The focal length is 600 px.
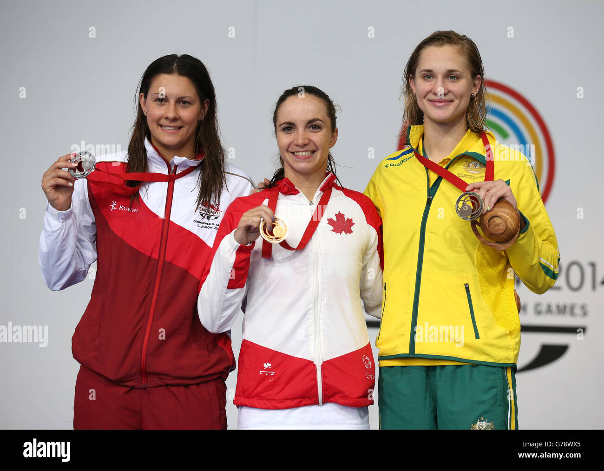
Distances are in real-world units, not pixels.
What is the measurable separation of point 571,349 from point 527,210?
85.9 inches

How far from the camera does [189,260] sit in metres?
1.99

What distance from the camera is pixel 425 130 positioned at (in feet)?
6.62

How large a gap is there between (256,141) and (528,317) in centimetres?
194

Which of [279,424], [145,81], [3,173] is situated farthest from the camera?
[3,173]

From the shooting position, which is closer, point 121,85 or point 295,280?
point 295,280

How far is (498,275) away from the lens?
1860mm

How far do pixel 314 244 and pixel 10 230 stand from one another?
2.41m

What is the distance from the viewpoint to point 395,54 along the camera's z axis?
3.63 m

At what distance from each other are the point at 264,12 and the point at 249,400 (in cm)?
254

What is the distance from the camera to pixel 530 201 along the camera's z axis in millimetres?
1834

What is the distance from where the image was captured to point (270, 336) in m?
1.83

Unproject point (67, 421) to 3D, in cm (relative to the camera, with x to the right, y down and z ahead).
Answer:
(-137, 109, 354)

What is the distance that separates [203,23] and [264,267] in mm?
2187

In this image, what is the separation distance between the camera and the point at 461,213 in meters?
1.68

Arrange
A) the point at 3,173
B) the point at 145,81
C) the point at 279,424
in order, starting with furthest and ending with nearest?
the point at 3,173
the point at 145,81
the point at 279,424

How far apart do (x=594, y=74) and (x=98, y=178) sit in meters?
3.10

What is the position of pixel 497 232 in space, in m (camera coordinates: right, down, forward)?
(0.54, -0.01, 1.67)

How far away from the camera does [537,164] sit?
12.3 ft

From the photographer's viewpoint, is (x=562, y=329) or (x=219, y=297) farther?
(x=562, y=329)

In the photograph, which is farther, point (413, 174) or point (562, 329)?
point (562, 329)

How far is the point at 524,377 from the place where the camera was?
367 centimetres

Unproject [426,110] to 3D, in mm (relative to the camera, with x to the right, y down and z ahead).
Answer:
(396, -398, 1927)
